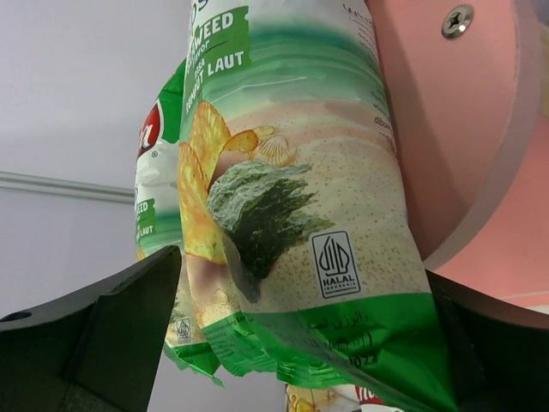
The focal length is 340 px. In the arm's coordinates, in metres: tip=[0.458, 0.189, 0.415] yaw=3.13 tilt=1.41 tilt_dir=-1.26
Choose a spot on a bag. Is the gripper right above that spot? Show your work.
Bag: pixel (187, 348)
Where the gripper would land: (532, 279)
Offset right in the image ≈ -0.122 m
Offset up in the image ≈ -0.043 m
Image right, in the arm's axes = (cos(yaw), sin(yaw)) = (cos(3.13), sin(3.13)) = (-1.000, 0.012)
Image up, in the arm's axes = (-sin(yaw), cos(yaw)) = (-0.012, -1.000)
Move = offset right × image right + offset up × image up = -0.122 × (-1.000, 0.012) + (-0.043) × (-0.012, -1.000) = (0.123, 0.042) m
Target = tip + move = (0.458, 0.189) + (0.123, 0.042) = (0.581, 0.231) m
Distance to move = √(0.123² + 0.042²) = 0.130 m
Lined up (within 0.02 m)? 0.130 ≥ 0.02, so no
